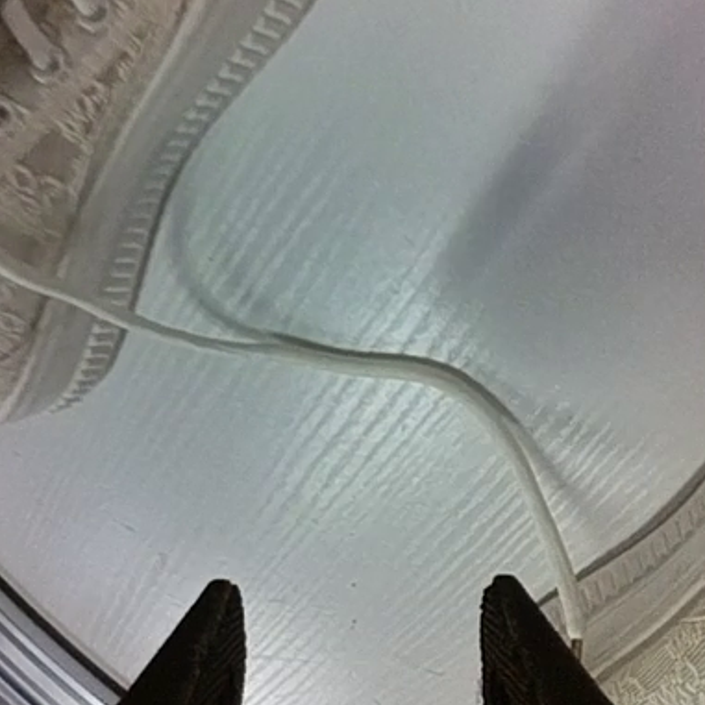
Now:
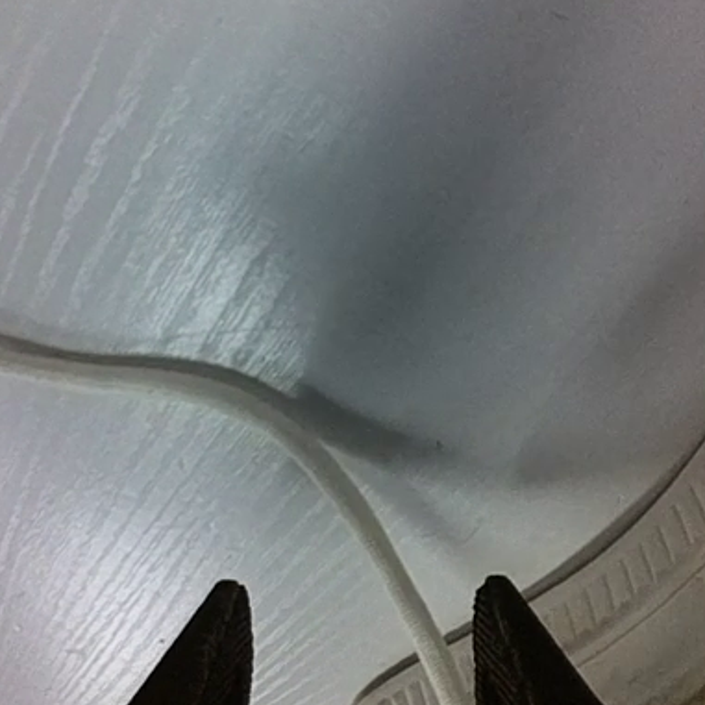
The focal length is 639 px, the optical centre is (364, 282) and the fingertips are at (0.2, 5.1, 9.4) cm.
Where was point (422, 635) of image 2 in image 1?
[558, 574]
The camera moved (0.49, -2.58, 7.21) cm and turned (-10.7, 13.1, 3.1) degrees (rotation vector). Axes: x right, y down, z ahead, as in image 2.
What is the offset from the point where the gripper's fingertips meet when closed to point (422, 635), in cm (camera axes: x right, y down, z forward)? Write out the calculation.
Match in image 1: (558, 574)
Lens distortion: large, but it has little effect on this depth
Without the rotation = (558, 574) rotated by (10.7, -13.1, -3.1) degrees = (410, 425)
Disparity in y = 425 - 635 = -210 px
Pixels from centre = 425 - 282 = 143 px
Depth = (focal length · move down - pixels from centre · move ahead) / disparity = (639 · (-2.58) - 143 · 7.21) / (-210) = (-1648.62 - 1031.03) / (-210) = -2679.65 / (-210) = 12.8 cm
Right of the camera ≈ 1.3 cm
Down from the camera ≈ 7.9 cm
From the fingertips = (right, down, depth) - fingertips = (1.3, 7.9, 12.8) - (0.2, 5.1, 9.4) = (1.1, 2.8, 3.4) cm
Is that point where the fingertips would close? no
